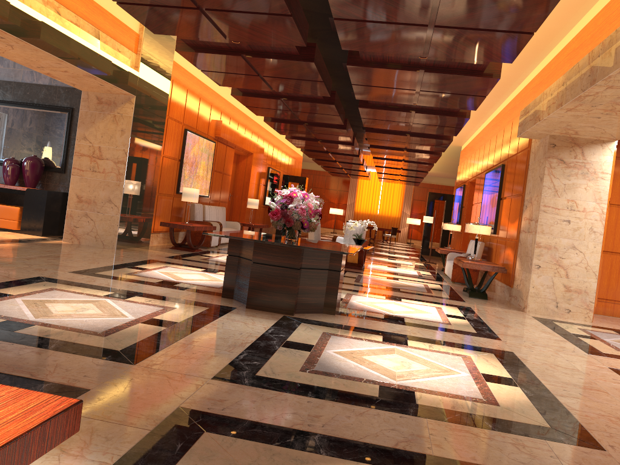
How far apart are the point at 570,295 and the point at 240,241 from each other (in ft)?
17.0

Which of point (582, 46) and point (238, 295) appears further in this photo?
point (582, 46)

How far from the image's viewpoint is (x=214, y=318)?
5023 mm

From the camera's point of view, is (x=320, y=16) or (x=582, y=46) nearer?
(x=582, y=46)

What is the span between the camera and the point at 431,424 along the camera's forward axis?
9.90 feet

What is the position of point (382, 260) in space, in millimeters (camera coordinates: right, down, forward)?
(2068, 1407, 15210)

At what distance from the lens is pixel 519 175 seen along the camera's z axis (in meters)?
9.60

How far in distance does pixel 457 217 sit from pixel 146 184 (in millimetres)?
10607

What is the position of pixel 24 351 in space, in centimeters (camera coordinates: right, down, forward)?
(-179, 88, 337)

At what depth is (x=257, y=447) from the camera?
245 cm

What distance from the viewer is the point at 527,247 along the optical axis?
8.60 m

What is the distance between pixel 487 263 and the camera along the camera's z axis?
9.34m

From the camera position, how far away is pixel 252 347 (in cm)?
417

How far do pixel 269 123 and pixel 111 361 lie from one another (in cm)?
1130

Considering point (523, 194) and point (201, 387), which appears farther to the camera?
point (523, 194)

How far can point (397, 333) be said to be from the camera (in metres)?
5.41

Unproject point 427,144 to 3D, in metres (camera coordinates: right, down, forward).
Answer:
(3.11, -1.77, 14.24)

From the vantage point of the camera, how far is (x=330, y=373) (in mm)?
3750

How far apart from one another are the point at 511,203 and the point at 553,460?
303 inches

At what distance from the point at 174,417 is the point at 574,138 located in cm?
747

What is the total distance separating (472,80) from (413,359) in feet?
15.7

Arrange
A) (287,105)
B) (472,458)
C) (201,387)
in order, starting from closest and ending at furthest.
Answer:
1. (472,458)
2. (201,387)
3. (287,105)

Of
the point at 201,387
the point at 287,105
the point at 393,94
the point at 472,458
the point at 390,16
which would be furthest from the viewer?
the point at 287,105
